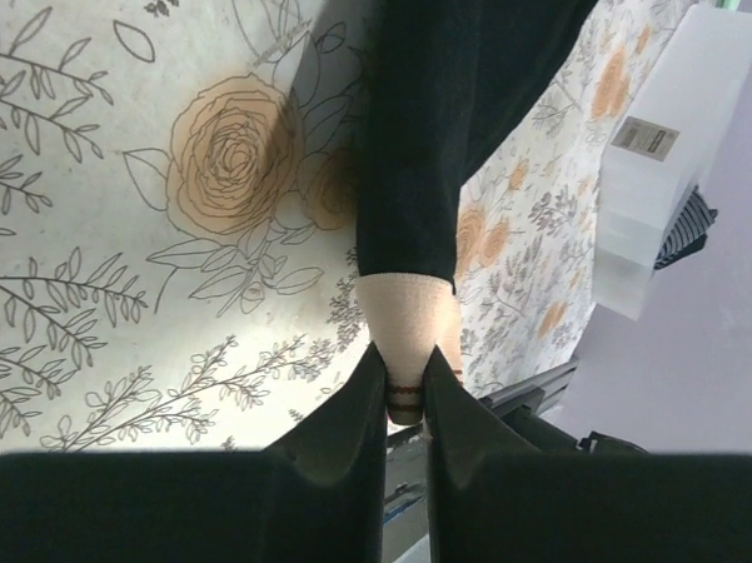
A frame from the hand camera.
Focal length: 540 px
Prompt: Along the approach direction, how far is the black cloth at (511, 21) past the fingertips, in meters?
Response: 0.107 meters from the fingertips.

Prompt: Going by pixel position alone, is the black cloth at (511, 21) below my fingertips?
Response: No.

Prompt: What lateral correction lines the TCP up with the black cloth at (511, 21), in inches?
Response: That's 1.4 inches right.

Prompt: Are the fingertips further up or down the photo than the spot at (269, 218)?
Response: The fingertips are further down in the photo.

